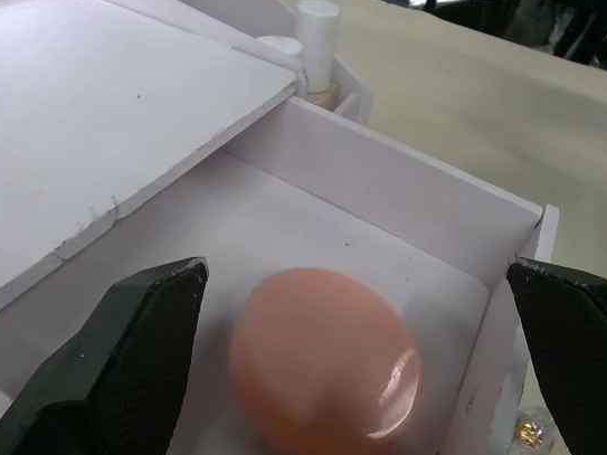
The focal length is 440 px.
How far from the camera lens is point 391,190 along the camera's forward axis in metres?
0.180

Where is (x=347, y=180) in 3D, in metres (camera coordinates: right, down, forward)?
(0.019, -0.020, 0.188)

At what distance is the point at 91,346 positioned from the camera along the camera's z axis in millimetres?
63

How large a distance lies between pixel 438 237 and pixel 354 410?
95mm

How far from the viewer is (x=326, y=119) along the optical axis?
17.9 centimetres

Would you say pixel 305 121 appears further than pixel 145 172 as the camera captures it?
Yes

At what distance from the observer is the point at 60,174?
12.1 centimetres

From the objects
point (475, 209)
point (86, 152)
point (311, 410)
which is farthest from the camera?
point (475, 209)

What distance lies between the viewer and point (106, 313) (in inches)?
2.74

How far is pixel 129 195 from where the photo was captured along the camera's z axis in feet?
0.389

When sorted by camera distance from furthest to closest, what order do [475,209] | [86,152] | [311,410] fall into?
[475,209] > [86,152] > [311,410]

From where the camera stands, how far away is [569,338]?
7.5cm

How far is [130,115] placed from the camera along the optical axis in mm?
147

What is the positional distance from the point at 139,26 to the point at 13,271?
0.144 meters

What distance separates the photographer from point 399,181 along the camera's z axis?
0.579 ft

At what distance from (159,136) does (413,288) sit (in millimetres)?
107

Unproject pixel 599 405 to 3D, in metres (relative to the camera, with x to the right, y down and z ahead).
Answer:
(0.046, 0.028, 0.066)

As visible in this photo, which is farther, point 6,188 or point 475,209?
point 475,209

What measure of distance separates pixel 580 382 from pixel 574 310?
1.2 cm

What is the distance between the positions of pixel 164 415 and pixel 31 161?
0.289 feet

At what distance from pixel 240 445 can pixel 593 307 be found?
0.265ft

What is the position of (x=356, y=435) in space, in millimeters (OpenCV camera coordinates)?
(12, 49, 103)

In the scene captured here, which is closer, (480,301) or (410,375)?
(410,375)
